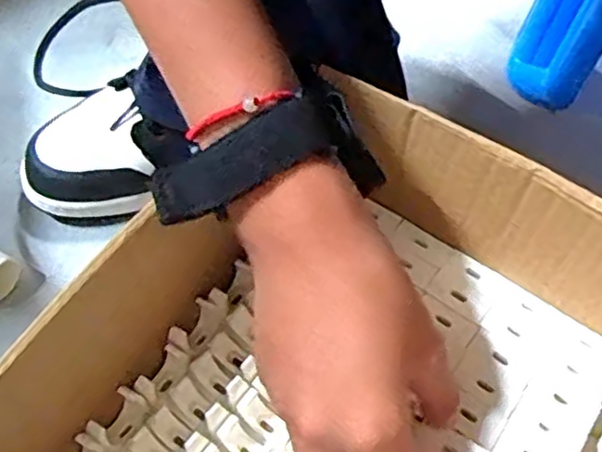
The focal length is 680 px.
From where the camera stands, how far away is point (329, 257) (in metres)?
0.258

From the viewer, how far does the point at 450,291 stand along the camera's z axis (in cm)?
36.8

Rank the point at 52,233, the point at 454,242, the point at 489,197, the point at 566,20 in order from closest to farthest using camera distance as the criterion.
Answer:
the point at 489,197
the point at 454,242
the point at 52,233
the point at 566,20

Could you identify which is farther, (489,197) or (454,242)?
(454,242)

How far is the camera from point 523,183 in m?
0.325

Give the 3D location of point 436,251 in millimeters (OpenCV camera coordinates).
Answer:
(75, 14, 384)

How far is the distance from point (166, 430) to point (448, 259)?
177mm

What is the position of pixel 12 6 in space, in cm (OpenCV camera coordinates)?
(-25.0, -19.0, 56.6)

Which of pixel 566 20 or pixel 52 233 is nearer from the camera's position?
pixel 52 233

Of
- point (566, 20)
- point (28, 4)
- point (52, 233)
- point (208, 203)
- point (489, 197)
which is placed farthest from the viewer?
point (28, 4)

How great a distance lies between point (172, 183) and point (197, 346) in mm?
148

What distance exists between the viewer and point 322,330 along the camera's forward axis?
0.259 metres

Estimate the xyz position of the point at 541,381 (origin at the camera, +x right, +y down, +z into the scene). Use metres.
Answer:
(0.117, 0.076, 0.345)

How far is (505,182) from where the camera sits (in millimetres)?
331

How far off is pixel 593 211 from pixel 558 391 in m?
0.093

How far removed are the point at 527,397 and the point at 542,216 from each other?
0.289 feet

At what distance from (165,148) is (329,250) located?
189mm

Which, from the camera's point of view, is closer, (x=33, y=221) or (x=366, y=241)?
(x=366, y=241)

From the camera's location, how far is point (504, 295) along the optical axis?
1.208 ft

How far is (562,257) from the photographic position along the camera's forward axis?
0.341m

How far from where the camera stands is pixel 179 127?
40.4 cm

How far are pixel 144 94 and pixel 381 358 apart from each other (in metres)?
0.241

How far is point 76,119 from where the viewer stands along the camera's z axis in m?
0.441
